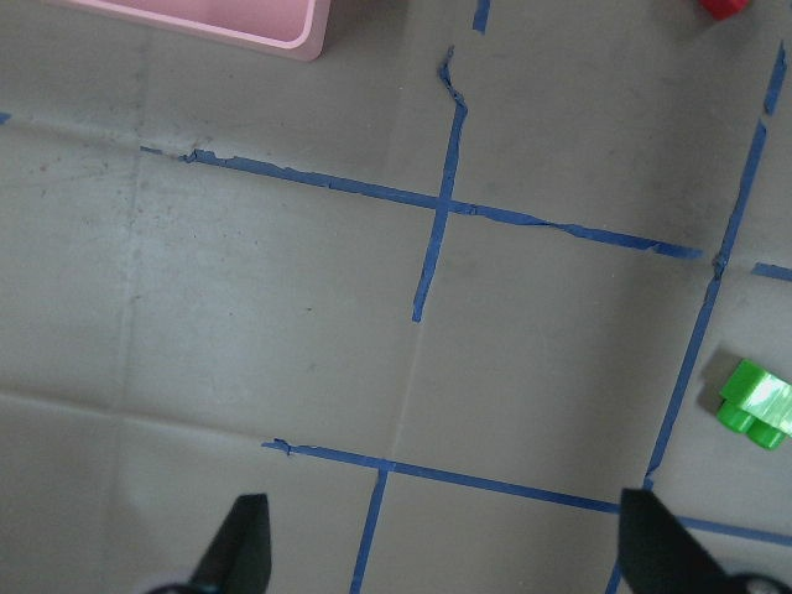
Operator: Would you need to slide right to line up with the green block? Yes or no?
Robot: yes
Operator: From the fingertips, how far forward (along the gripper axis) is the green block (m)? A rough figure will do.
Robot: roughly 0.31 meters
